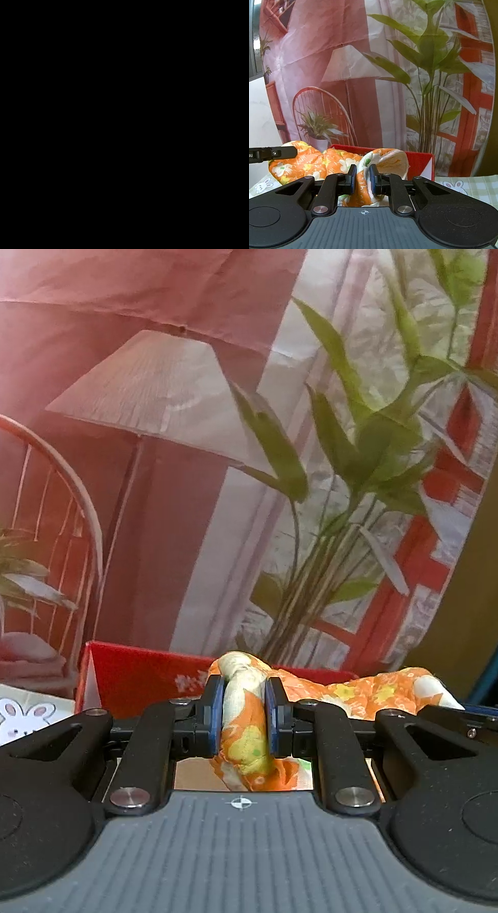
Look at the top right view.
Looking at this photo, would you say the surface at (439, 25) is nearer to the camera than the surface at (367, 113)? yes
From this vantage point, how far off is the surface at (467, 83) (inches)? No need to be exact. 13 in
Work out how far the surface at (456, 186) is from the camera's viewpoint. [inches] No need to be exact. 14 in
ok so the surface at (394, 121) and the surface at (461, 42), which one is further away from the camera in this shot the surface at (394, 121)
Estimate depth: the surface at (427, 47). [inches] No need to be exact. 14 in
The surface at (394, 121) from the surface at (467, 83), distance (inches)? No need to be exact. 11 in
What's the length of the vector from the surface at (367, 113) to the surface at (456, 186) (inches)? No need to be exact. 15 in
